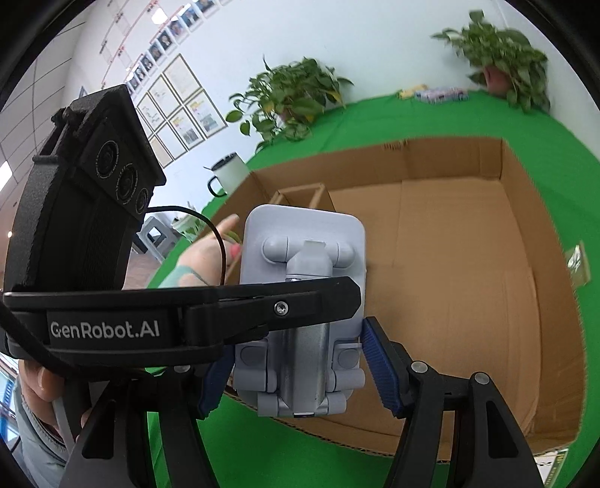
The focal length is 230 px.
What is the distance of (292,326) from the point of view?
3.18 inches

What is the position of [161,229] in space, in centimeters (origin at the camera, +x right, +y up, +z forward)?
(-170.8, 40.9, 248.5)

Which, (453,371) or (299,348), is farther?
(453,371)

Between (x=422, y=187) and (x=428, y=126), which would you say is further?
(x=428, y=126)

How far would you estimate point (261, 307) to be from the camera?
7.2 centimetres

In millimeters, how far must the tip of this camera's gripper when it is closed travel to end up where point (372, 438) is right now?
118

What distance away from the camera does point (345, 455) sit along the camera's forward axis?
5.66 inches

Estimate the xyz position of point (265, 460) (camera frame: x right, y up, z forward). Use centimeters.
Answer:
(-3.4, -19.4, 16.5)

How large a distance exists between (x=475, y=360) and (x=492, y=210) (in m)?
0.196

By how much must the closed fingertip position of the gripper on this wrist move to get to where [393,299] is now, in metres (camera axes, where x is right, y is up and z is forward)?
(0.095, -0.002, 0.094)

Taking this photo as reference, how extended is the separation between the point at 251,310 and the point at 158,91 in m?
1.771

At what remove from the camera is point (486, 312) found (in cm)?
16.4

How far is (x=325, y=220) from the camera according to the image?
0.410 ft

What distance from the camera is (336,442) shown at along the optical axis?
0.368 feet

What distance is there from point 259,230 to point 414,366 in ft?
0.321

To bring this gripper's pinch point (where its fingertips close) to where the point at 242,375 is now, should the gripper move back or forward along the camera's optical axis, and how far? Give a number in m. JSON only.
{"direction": "back", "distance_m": 0.028}

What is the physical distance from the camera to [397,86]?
2.224 feet

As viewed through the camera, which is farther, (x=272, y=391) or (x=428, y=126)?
(x=428, y=126)

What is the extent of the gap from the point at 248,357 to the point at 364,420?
0.437 feet

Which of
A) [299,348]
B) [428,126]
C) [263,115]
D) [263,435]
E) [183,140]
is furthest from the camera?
[183,140]

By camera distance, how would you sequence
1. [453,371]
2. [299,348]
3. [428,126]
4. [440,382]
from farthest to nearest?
[428,126] > [453,371] > [299,348] > [440,382]

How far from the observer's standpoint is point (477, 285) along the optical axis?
0.184 metres

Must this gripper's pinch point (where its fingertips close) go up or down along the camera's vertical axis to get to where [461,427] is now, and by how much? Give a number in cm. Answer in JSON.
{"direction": "down", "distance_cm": 2.2}

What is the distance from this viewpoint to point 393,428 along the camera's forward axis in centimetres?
14.4

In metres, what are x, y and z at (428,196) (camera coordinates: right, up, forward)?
(0.183, 0.093, 0.282)

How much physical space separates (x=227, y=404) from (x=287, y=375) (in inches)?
7.32

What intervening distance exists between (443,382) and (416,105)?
0.803m
